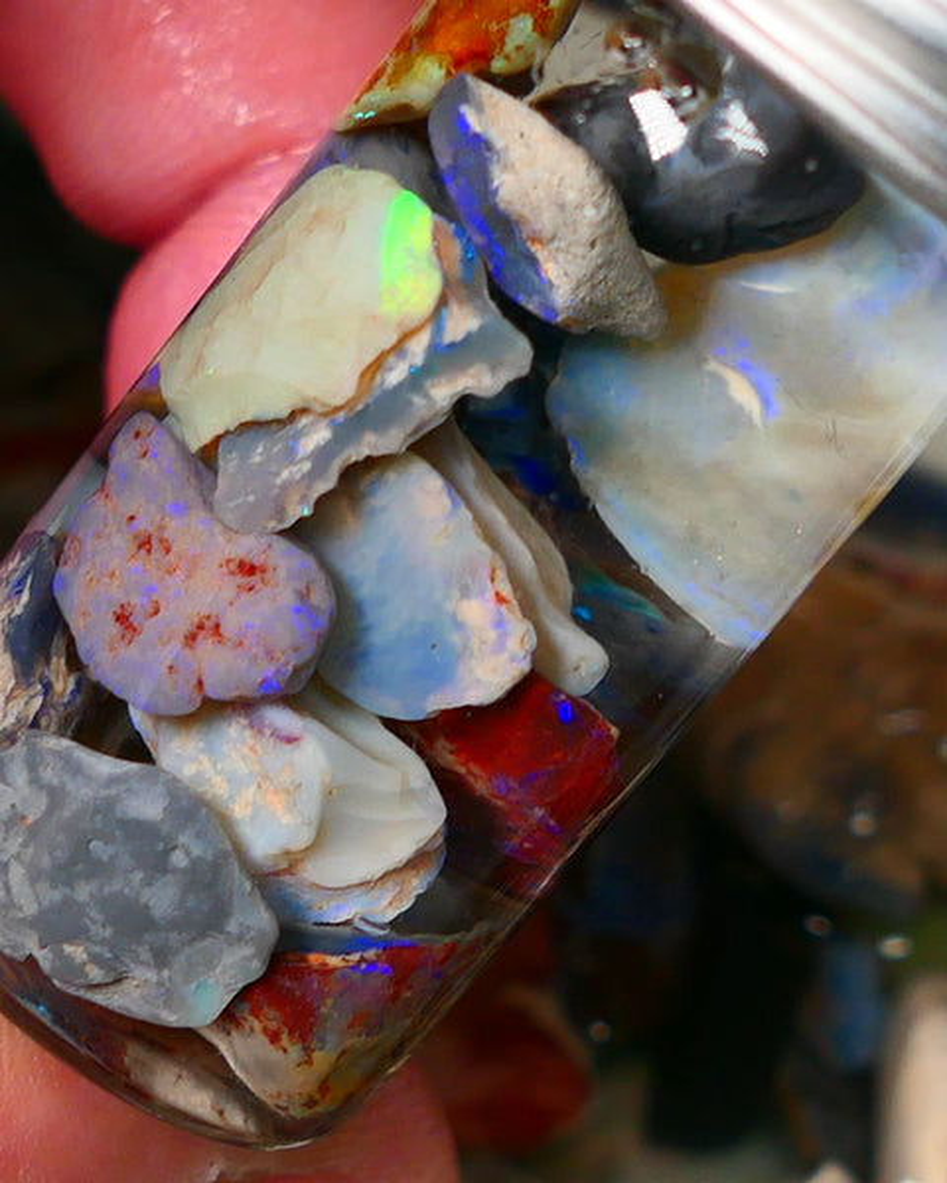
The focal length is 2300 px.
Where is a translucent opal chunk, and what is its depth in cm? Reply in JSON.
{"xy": [389, 405], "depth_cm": 9.6}
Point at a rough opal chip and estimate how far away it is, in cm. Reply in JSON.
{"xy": [701, 142], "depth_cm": 9.7}
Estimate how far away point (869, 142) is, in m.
0.094
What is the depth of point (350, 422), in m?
0.097
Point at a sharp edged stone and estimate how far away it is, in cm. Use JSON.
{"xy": [541, 213], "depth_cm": 9.6}
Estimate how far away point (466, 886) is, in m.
0.111
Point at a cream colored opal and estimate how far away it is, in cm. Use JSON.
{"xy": [306, 306], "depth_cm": 9.8}
